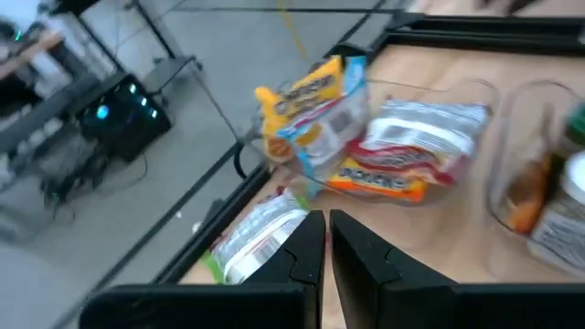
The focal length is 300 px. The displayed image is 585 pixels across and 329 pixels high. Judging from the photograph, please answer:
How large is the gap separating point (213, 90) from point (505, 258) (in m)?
2.514

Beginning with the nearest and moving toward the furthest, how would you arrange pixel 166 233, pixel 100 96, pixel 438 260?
pixel 438 260 → pixel 166 233 → pixel 100 96

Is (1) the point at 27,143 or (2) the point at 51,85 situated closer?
(2) the point at 51,85

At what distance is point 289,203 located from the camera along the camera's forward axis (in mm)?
348

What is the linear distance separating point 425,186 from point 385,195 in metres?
0.048

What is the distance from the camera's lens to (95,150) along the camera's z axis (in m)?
2.340

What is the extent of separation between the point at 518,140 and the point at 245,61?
256.9 cm

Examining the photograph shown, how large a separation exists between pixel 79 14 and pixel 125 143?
100.6 centimetres

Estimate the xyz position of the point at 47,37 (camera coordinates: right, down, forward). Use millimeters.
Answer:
(-1490, -787, 1768)

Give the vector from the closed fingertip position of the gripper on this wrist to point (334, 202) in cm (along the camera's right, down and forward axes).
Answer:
(4.0, 2.6, 27.0)

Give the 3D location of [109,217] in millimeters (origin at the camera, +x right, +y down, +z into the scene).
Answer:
(-1178, 315, 1863)

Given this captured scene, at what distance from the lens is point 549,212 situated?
224mm

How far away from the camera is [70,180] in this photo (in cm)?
218.7

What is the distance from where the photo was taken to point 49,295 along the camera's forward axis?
5.237ft

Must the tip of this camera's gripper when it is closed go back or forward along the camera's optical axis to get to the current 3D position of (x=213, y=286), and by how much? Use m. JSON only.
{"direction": "back", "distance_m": 0.074}

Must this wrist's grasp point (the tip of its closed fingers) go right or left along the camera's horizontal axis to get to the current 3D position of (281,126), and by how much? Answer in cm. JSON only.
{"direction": "left", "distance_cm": 2.7}

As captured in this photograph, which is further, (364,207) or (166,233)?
(166,233)

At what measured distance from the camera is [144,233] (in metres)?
1.669

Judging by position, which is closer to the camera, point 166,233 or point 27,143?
point 166,233

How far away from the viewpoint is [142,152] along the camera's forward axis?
7.340 feet

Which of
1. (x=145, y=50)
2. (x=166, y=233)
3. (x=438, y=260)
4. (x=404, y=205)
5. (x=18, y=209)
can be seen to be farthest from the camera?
(x=145, y=50)

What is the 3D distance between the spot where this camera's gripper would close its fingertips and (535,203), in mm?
214

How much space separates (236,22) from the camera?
3.340 metres

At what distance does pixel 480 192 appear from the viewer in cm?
32.7

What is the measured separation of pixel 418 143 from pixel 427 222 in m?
0.105

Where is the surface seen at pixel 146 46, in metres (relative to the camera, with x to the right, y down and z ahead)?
(-1.621, -1.328, 3.214)

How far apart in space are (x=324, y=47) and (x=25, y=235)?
2.561 m
